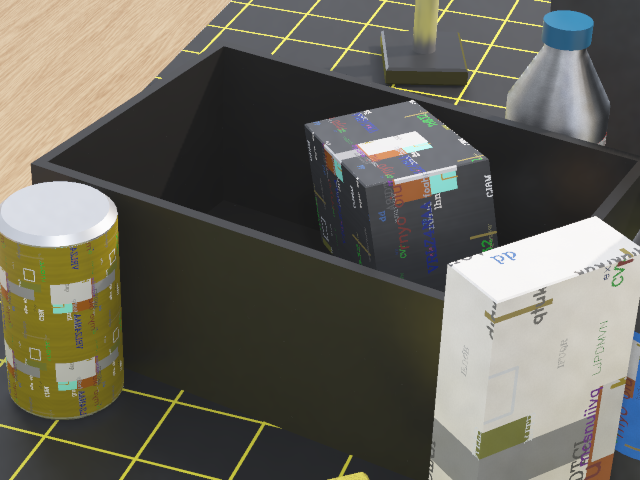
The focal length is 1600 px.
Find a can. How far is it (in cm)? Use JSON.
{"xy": [61, 299], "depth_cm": 85.7}
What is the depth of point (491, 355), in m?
0.723
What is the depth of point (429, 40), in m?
1.292
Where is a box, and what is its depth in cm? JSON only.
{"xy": [400, 192], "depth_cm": 85.4}
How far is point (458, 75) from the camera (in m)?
1.278
